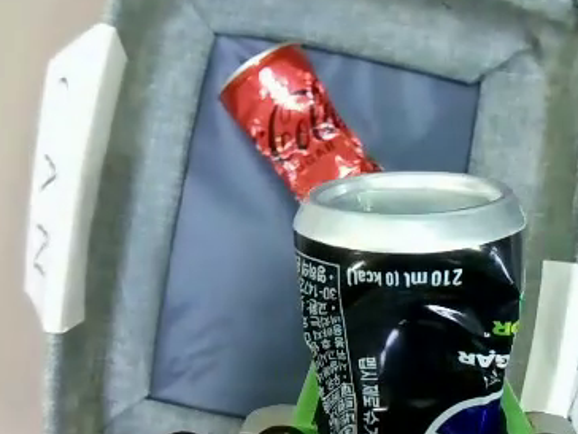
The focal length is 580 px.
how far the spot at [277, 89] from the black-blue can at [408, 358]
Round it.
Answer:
roughly 20 cm
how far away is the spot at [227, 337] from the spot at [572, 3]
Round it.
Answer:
roughly 25 cm
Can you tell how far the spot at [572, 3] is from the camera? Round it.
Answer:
roughly 24 cm
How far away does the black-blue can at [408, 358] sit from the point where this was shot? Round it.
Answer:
roughly 10 cm
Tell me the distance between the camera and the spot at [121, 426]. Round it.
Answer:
roughly 29 cm
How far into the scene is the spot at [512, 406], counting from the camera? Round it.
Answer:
roughly 11 cm
